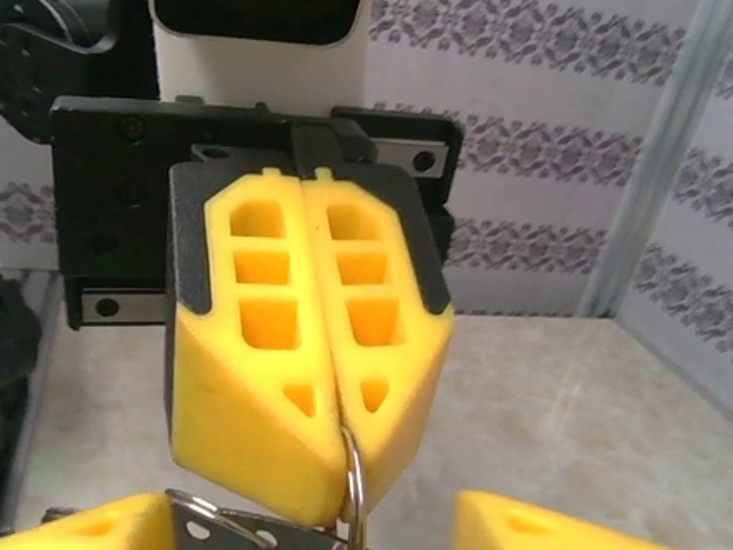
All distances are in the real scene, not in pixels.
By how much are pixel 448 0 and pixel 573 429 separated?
1.539 ft

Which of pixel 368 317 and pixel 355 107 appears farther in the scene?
pixel 355 107

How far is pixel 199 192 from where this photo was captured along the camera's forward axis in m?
0.12

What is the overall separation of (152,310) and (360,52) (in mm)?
85

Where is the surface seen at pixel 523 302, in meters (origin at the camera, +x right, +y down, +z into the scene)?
(0.222, 0.039, 0.955)

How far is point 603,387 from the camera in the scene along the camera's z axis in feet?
2.46

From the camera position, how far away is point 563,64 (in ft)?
2.62

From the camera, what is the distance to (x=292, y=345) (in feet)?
0.38

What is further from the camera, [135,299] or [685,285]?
[685,285]

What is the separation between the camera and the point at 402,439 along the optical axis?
0.11 m

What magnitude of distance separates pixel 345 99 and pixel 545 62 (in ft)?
2.26

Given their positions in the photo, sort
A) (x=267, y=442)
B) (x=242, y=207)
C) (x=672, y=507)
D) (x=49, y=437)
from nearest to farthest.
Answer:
(x=267, y=442) < (x=242, y=207) < (x=49, y=437) < (x=672, y=507)

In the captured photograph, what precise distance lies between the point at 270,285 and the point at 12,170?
0.66 metres

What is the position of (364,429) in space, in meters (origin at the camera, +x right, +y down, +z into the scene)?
(-0.001, 0.024, 0.101)

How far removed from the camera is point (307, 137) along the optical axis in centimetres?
14.7

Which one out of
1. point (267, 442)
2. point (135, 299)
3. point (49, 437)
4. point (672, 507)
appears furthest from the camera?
point (672, 507)

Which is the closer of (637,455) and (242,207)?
(242,207)

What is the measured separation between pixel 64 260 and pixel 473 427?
1.737ft

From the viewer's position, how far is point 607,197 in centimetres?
91.2

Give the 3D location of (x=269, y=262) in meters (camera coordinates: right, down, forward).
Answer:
(-0.018, -0.002, 0.118)

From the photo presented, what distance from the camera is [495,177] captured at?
0.85m

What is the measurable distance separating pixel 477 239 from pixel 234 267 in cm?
78.7

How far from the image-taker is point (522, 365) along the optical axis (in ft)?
2.47
